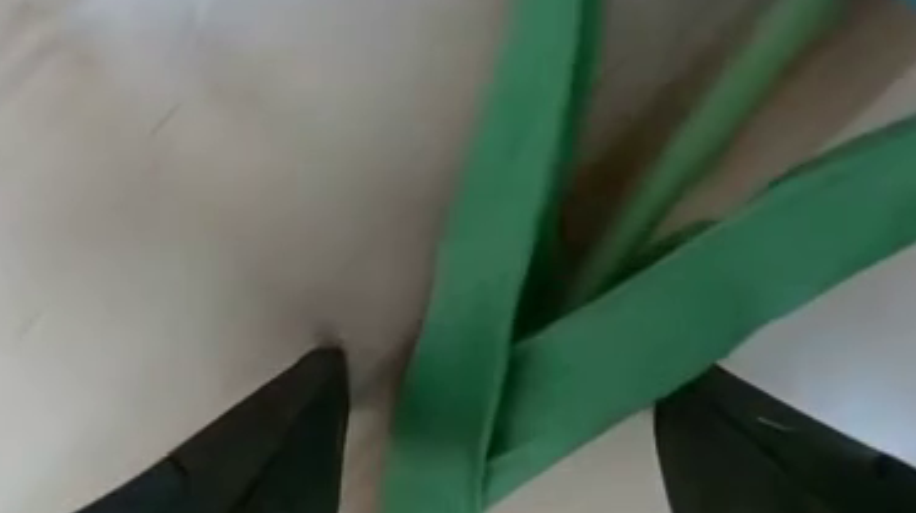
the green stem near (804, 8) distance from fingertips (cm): 6
